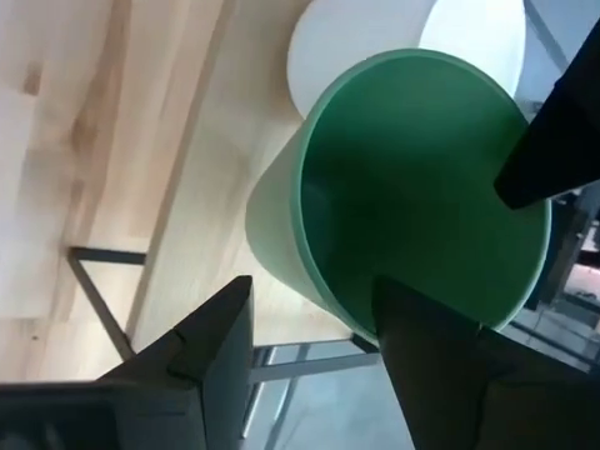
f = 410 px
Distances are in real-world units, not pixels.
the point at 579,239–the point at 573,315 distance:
78.8 centimeters.
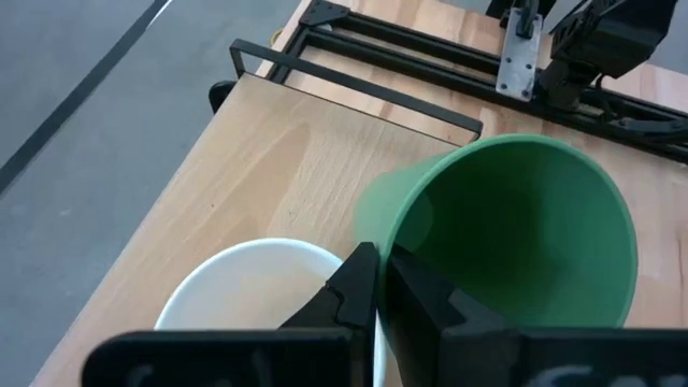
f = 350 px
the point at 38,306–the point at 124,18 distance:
137.2 centimeters.
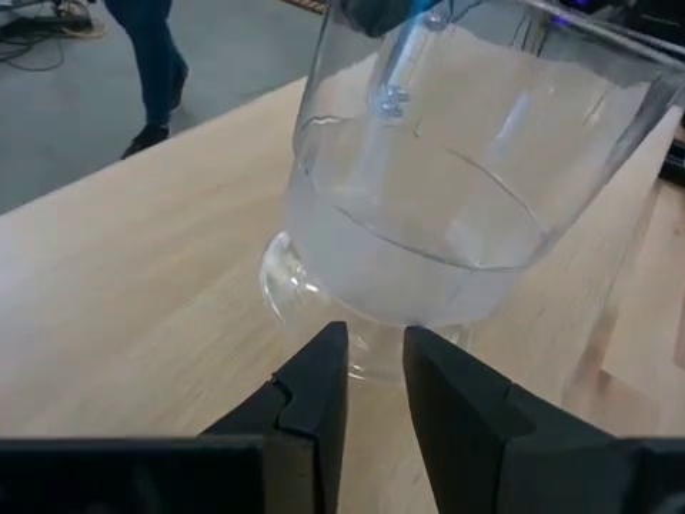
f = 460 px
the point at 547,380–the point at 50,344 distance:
15.6 centimeters.
